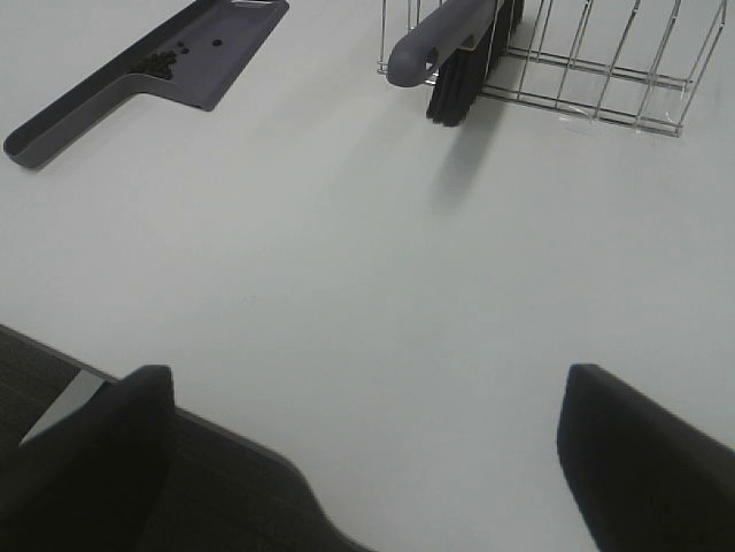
Q1. What's the distance from my viewpoint to the point at [664, 51]?
A1. The camera is 628 millimetres from the point at [664, 51].

Q2. The point at [277, 248] and the point at [581, 41]: distance?
A2. Best guess: 426 millimetres.

Q3. Tell which is farther away: the point at [374, 475] or the point at [29, 521].
A3. The point at [374, 475] lies farther out.

Q4. i need the depth for the point at [277, 248]
A4. That's 461 millimetres.

Q5. what's the real distance the point at [29, 521] to the point at [131, 326]
A5. The distance is about 374 millimetres.

